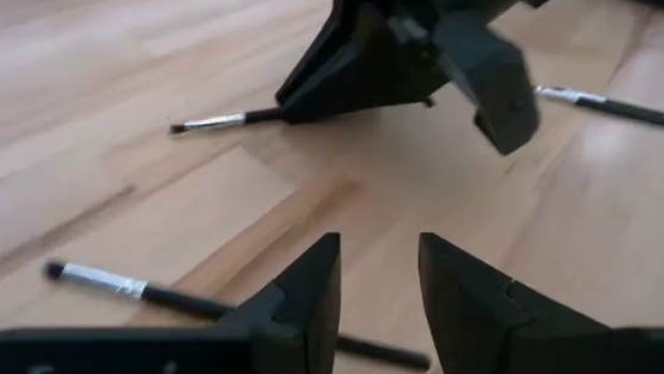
I'd like the distance from the camera to the spot at pixel column 158, row 170. [metres]
0.191 m
Distance from the spot at pixel column 448, row 343 to the spot at pixel column 140, row 267 in metres?
0.125 m
Can you tell how far the spot at pixel column 472, row 320 is from the camera in metres?
0.070 m
Work out how far the spot at pixel column 140, row 267 is from the camera's viewpoint. [metres]
0.156 m
How far is the spot at pixel column 448, row 343 from me, looking through this camera in metres?
0.083 m
